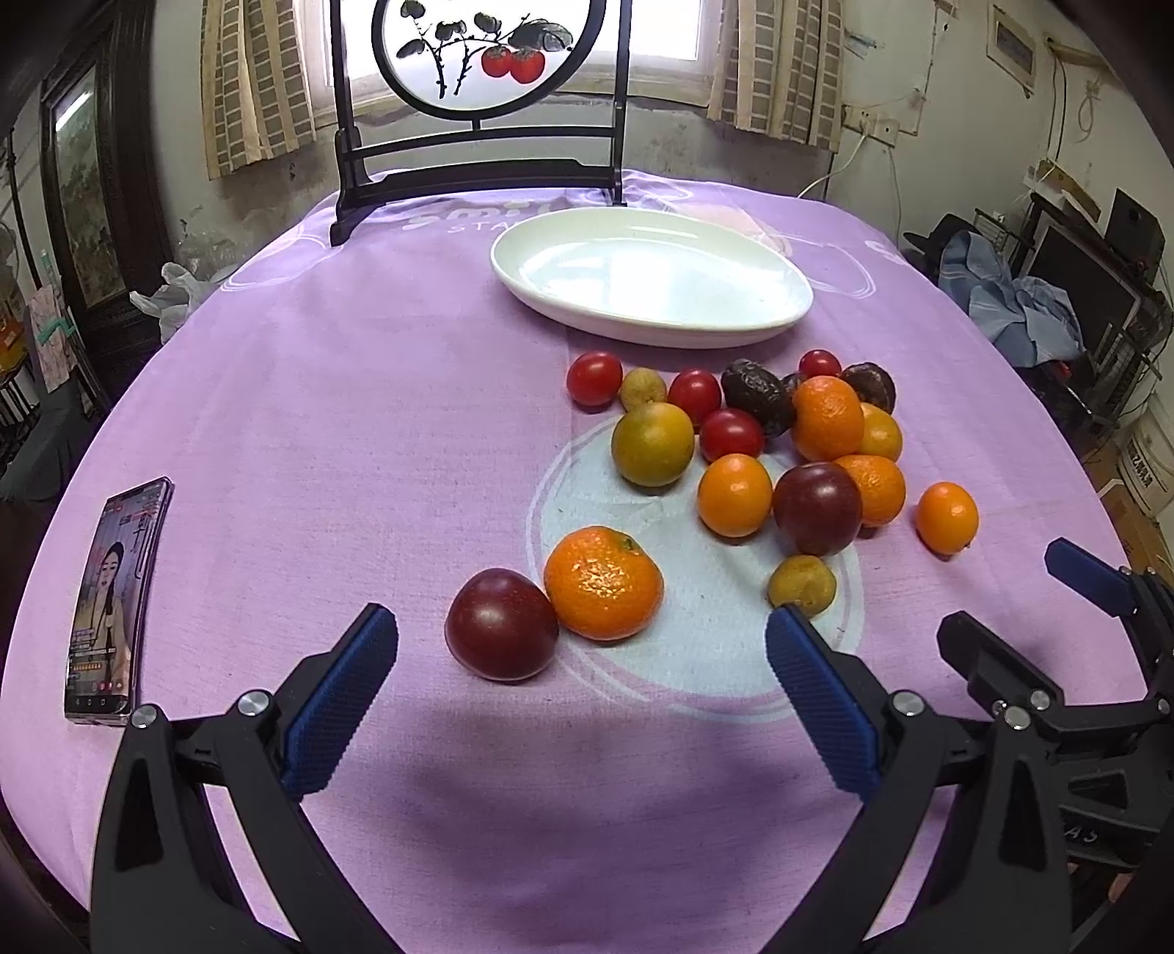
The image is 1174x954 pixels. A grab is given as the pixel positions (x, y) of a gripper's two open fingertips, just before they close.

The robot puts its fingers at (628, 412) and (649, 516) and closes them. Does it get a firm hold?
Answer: Yes

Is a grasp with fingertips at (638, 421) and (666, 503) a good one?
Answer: Yes

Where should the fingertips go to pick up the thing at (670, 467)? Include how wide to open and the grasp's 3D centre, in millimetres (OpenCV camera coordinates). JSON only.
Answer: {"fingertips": [[615, 414], [671, 517]], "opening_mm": 67, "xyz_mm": [29, -10, 212]}

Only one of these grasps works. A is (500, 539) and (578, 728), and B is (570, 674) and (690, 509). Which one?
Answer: A

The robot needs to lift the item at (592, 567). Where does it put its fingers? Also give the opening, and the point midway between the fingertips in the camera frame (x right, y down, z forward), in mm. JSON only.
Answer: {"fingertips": [[526, 553], [588, 685]], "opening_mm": 58, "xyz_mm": [-9, 49, 162]}

